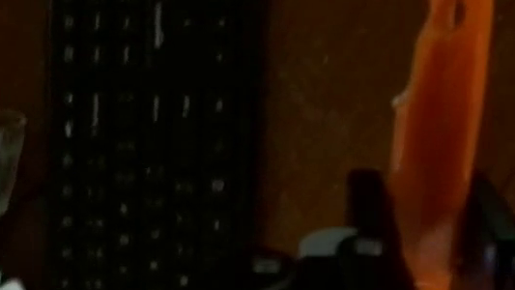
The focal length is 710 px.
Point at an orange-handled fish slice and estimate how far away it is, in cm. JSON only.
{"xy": [438, 103], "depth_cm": 15.3}
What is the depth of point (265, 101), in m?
0.437
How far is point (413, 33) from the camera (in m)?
0.416
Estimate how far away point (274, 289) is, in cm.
11.4
